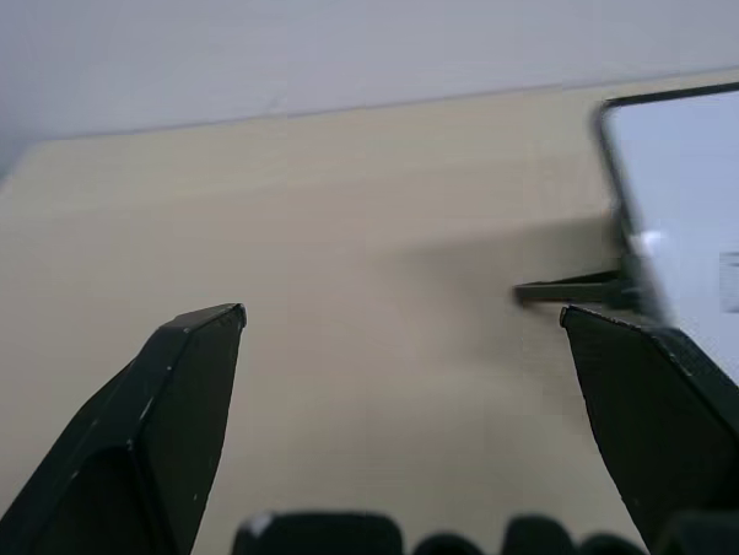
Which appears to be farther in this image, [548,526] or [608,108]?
[608,108]

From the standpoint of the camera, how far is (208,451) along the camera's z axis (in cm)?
7.9

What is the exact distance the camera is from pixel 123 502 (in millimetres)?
60

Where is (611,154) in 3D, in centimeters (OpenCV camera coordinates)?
(11.3, -5.8, 22.5)

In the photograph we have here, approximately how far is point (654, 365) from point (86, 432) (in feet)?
0.26

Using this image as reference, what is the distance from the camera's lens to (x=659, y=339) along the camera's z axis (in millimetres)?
74

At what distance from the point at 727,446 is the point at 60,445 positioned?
0.272 ft

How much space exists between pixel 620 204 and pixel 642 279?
0.116 feet

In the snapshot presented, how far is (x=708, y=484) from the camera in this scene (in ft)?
0.21

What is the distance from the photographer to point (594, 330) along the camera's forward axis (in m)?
0.09

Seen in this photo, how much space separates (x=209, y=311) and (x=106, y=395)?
36mm

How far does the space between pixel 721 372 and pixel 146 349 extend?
8.4cm

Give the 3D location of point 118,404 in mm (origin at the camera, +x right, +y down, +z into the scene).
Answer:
(-32, 16, 62)

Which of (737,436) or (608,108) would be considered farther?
(608,108)

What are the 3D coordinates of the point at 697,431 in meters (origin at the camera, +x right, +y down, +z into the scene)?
(0.044, 0.021, 0.065)

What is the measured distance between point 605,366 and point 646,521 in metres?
0.03

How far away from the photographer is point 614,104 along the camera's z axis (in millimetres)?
230

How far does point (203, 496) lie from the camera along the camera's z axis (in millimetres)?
76

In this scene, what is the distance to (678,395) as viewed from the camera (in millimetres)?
68

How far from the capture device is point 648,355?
0.07 meters
